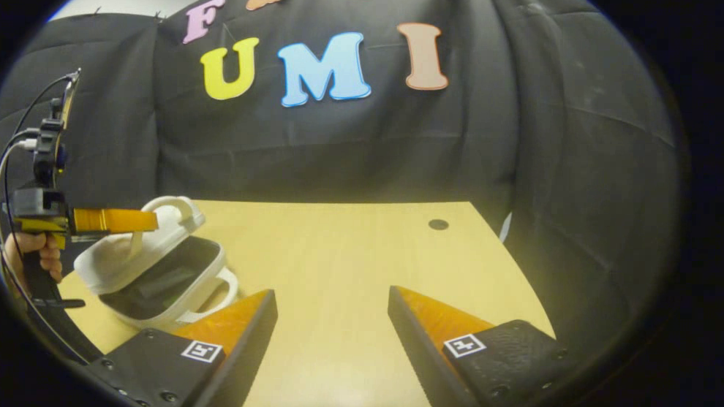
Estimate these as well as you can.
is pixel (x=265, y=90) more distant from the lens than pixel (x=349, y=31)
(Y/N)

Y.

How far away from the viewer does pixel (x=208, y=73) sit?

73.6cm.

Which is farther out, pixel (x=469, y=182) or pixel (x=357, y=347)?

Pixel (x=469, y=182).

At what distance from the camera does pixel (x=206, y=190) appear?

94.6cm.

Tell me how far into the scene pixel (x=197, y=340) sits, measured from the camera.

6.7cm.

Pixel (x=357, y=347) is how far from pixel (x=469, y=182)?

70.9cm.

